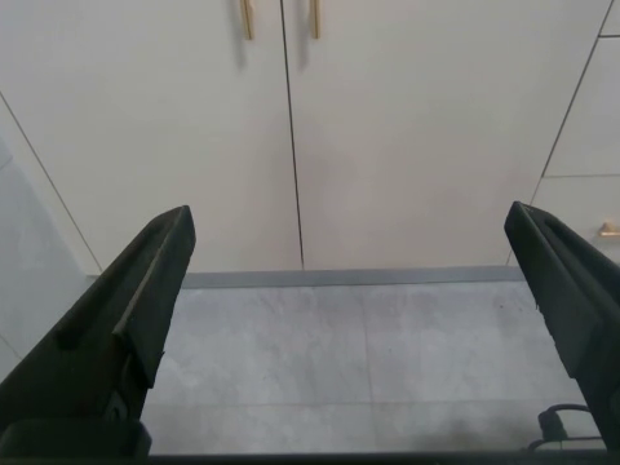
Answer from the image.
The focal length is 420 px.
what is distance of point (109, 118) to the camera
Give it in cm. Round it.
62cm.

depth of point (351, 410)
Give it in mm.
775mm.

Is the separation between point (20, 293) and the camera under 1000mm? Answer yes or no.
Yes.

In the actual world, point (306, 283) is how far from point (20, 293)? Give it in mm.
550mm.

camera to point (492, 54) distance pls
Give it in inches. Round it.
22in.

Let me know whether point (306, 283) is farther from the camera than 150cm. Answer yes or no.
No.

